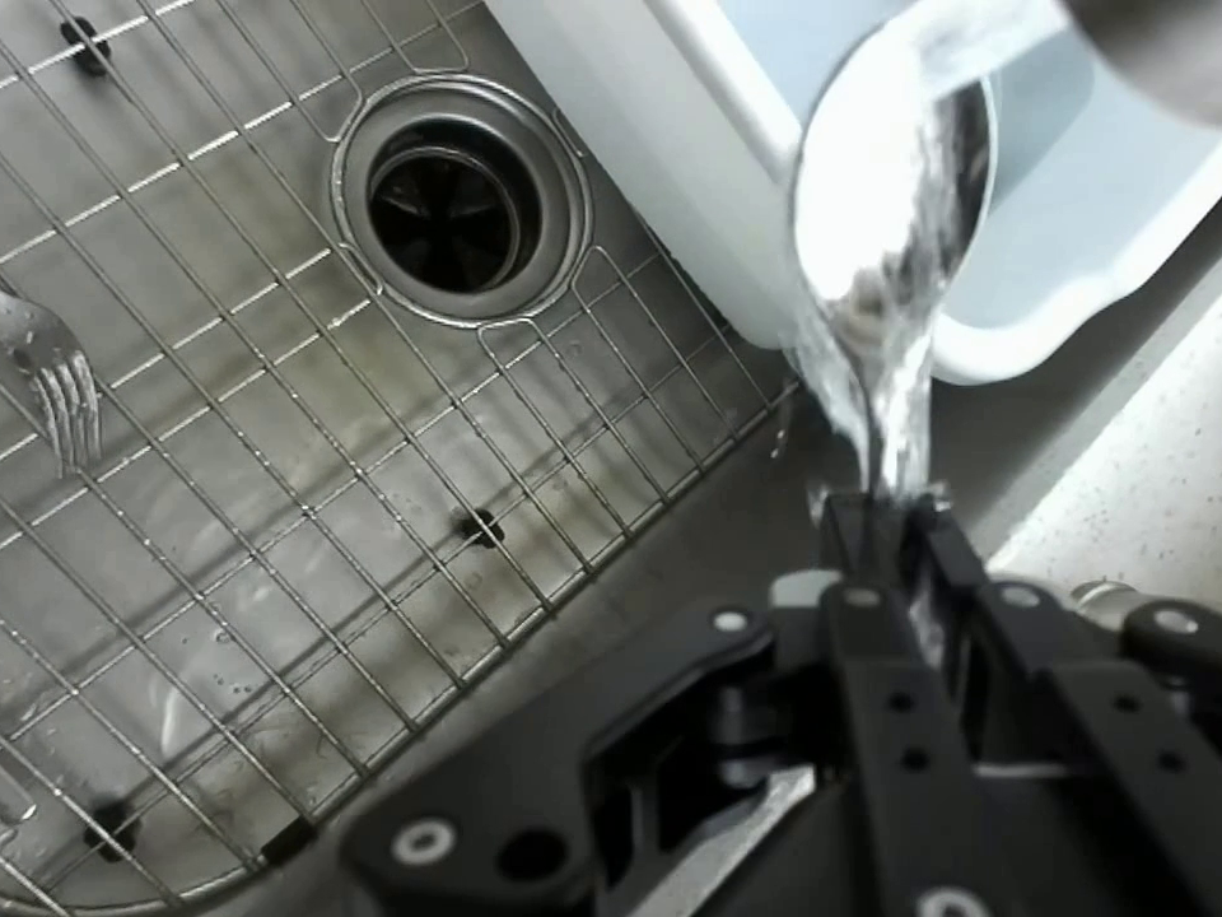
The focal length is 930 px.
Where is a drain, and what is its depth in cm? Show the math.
Position in the image: (460, 180)
Endpoints: (410, 309), (511, 92)
Span in pixels = sqrt((511 - 410)^2 + (309 - 92)^2) = 239 px
Physical span ≈ 12.0 cm
Distance = focal length * physical span / span in pixels = 930 * 12.0 / 239 = 46.7 cm
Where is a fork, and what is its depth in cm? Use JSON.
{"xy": [41, 345], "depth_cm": 36.4}
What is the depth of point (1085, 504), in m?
0.325
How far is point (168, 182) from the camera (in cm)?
39.6
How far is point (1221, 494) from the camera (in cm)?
36.0
